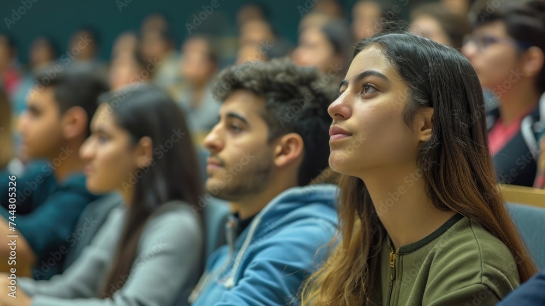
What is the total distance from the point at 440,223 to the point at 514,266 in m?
0.22

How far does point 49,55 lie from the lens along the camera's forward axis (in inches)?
530

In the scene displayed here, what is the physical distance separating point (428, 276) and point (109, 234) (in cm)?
246

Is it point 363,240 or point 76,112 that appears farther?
point 76,112

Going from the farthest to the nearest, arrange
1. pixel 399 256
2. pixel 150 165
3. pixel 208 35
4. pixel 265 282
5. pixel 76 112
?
pixel 208 35, pixel 76 112, pixel 150 165, pixel 265 282, pixel 399 256

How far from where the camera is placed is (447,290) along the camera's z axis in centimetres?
191

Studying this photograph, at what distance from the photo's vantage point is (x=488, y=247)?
1.96m

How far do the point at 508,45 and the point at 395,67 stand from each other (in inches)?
81.3

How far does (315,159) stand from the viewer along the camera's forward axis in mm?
3383

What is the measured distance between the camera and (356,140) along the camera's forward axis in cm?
225

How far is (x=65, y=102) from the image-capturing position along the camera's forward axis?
207 inches

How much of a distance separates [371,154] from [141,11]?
1279cm

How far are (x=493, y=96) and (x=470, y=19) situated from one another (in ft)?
2.94

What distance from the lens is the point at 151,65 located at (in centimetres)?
1091

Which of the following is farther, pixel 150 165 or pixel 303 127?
pixel 150 165

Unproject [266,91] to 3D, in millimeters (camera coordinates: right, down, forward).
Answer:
(-19, -186, 3426)

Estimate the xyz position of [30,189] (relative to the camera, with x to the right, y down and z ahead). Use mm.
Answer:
(-1146, 173, 5359)

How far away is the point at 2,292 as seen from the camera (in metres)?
3.43

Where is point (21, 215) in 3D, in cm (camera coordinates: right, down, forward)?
(-118, 29, 533)

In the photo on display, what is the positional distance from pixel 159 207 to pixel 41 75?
176 cm

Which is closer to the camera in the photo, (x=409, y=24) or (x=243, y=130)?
(x=409, y=24)

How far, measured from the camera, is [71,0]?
49.0 feet

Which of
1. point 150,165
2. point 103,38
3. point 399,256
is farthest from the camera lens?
point 103,38
